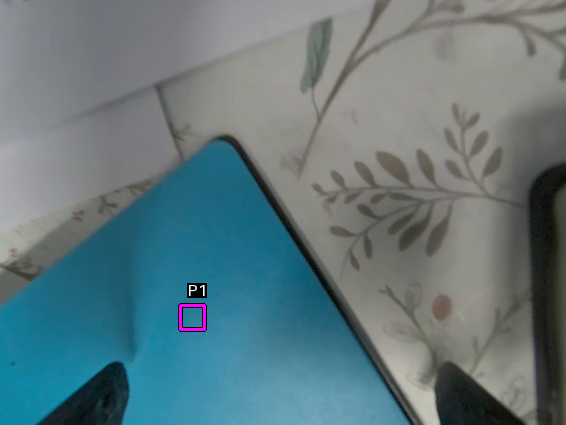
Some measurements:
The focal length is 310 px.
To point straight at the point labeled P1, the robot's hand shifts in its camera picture up.
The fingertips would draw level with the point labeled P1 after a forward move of 13 millimetres.
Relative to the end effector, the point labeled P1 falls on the left.
